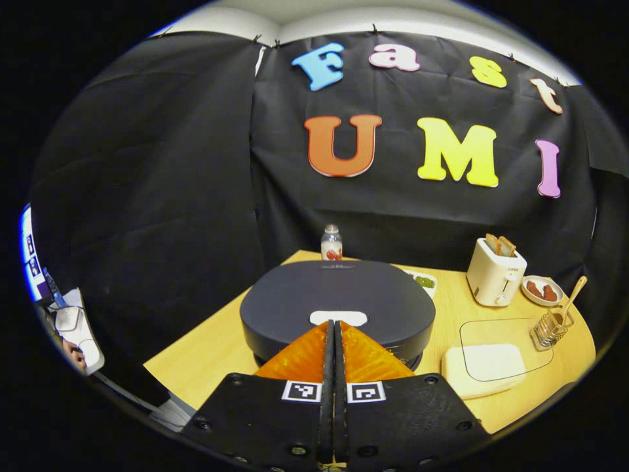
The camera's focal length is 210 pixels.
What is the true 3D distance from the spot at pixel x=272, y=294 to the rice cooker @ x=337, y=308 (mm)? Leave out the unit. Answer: 77
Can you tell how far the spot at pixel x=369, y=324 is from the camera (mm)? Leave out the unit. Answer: 170
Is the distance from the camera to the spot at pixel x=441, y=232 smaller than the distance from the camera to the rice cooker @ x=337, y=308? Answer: No.
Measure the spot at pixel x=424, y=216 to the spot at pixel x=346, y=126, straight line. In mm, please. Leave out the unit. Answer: 521
